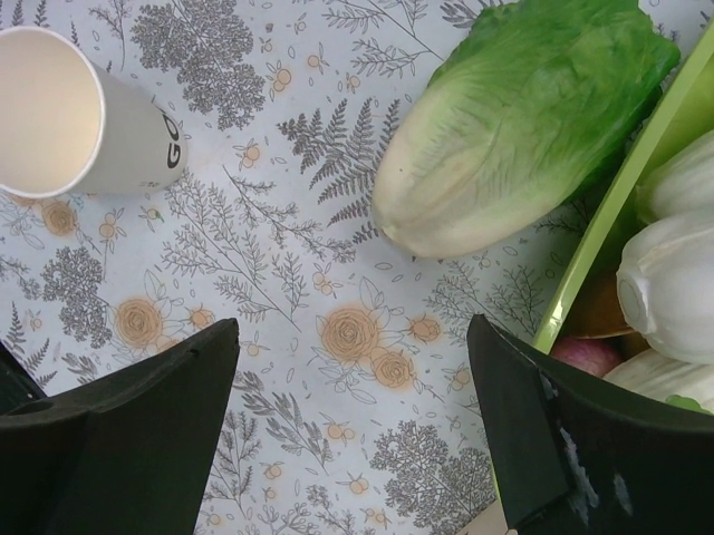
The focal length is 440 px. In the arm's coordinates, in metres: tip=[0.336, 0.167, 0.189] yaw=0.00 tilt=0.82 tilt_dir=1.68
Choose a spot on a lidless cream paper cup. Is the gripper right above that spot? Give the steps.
Lidless cream paper cup: pixel (67, 112)
Spot straight below the gripper: (384, 285)
Offset right in the image ≈ -0.198 m
Offset up in the image ≈ 0.114 m
Image right, in the arm's axes = (cos(yaw), sin(yaw)) = (cos(0.00), sin(0.00)) = (1.000, 0.000)
Image up, in the arm's axes = (-sin(yaw), cos(yaw)) = (0.000, 1.000)
Move = offset right · image right + offset up · image up = -0.198 · (1.000, 0.000) + 0.114 · (0.000, 1.000) = (-0.198, 0.114) m
Goal = tip + move = (0.336, 0.167) + (-0.198, 0.114) = (0.138, 0.281) m
Length of the move = √((-0.198)² + 0.114²) = 0.228 m
Lined up (within 0.02 m)? 0.228 ≥ 0.02, so no
